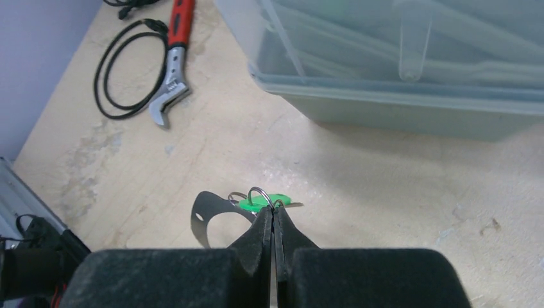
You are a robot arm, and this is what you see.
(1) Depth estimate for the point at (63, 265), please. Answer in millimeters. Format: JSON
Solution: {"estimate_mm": 383}
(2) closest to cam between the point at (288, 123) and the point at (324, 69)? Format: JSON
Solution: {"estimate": "point at (324, 69)"}
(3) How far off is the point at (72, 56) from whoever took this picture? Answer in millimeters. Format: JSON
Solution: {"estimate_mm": 544}
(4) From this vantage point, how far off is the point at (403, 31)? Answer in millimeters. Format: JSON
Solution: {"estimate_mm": 137}
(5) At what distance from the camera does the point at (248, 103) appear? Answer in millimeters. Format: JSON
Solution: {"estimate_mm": 353}
